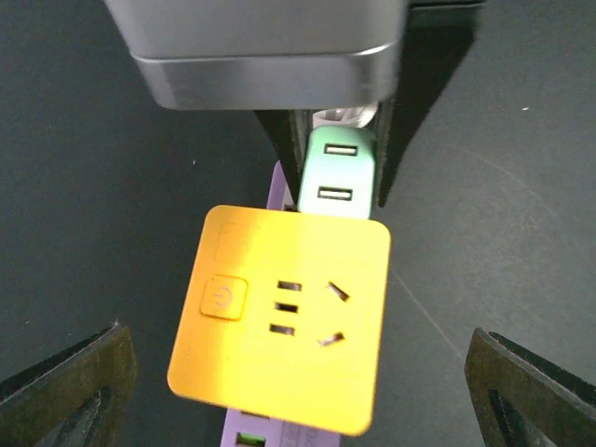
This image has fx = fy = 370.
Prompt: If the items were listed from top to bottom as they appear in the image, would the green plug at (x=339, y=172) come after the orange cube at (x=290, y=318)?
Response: No

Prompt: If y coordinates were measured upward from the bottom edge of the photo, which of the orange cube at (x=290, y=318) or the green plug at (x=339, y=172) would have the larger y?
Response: The green plug

